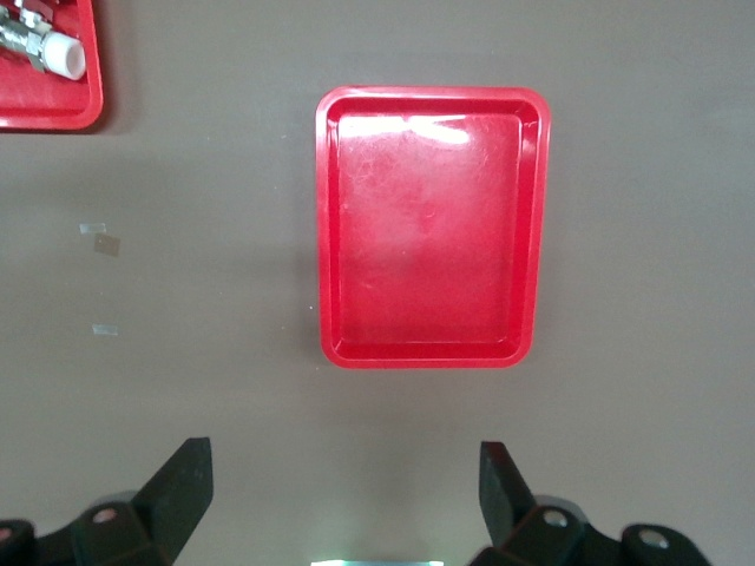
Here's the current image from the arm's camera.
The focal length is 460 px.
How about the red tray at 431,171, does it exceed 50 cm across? Nope.
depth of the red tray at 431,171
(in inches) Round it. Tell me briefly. The red tray at 431,171 is at a depth of 22 in.
